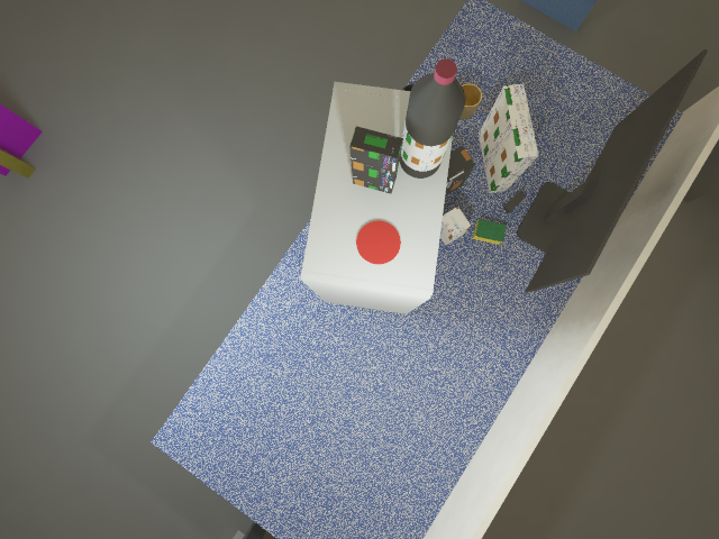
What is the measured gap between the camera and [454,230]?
4.368ft

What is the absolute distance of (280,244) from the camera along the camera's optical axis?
2.161m

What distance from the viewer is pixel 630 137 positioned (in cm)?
114.7

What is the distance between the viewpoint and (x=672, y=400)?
201.6 cm

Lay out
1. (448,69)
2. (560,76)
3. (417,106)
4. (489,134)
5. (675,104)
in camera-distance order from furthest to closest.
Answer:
(560,76) > (489,134) > (675,104) > (417,106) > (448,69)

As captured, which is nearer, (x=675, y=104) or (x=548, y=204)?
(x=675, y=104)

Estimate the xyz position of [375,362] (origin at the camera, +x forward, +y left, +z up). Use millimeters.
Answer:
(1397, -51, -290)

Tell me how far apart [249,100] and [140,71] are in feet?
1.968

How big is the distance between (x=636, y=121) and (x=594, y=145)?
328mm

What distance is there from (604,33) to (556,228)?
1528 mm

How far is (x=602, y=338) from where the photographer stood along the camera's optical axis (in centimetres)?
206.4

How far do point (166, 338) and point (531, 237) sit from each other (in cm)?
166.1

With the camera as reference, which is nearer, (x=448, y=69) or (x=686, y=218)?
(x=448, y=69)

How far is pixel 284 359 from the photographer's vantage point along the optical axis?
140.3 cm

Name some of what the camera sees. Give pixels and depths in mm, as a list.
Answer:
- box (374, 158): 767 mm
- coaster (378, 243): 900 mm
- sponge (489, 231): 1415 mm

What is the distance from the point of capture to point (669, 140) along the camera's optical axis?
1.472 meters

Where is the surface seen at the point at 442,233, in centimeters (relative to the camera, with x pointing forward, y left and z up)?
(140.9, -26.1, 11.5)

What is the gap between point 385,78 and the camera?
2289 millimetres
